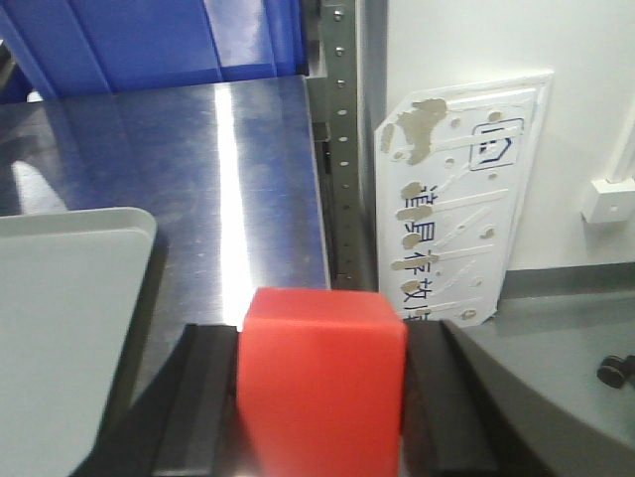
Taking depth into account, the white labelled panel at column 461, row 198 and the red block at column 319, row 377 are 87.5cm apart.
The depth of point column 454, row 237 is 98.1cm.
In camera coordinates, the white labelled panel at column 461, row 198 has a depth of 92.2cm.
Between the red block at column 319, row 377 and point column 269, row 60, the object deeper in the scene is point column 269, row 60.
Point column 416, row 58 lies at roughly 79.4cm from the camera.
